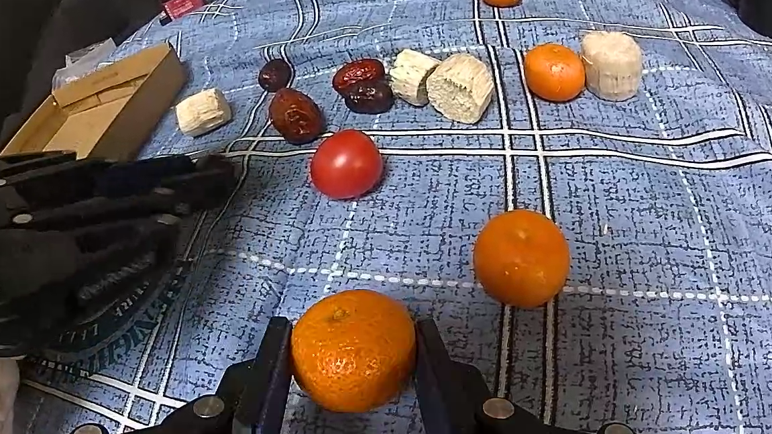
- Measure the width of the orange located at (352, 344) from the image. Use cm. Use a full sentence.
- Width-wise, the orange located at (352, 344) comes in at 3.2cm.
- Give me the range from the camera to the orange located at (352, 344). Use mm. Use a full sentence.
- Looking through the camera, the orange located at (352, 344) is about 99mm away.
